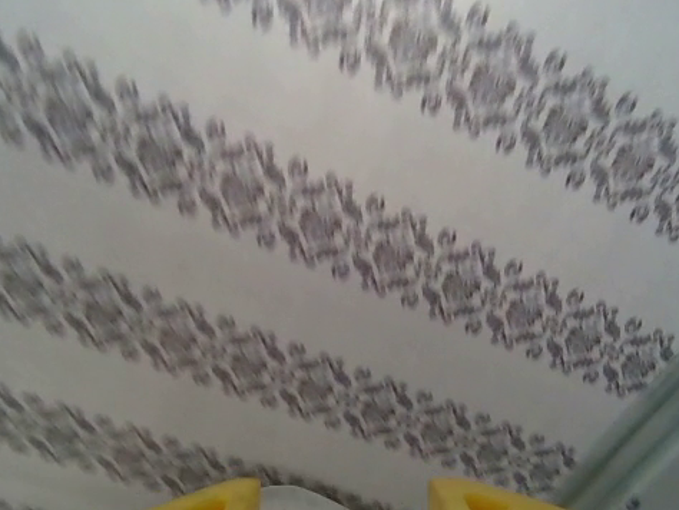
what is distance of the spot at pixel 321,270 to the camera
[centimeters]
42.1 centimetres.
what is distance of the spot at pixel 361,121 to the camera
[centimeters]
37.8 centimetres.
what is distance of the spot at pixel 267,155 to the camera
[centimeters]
38.3 centimetres.
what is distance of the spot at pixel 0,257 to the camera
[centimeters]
39.9 centimetres.
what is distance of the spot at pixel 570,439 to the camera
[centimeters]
50.5 centimetres.
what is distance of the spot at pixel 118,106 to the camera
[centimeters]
36.3 centimetres.
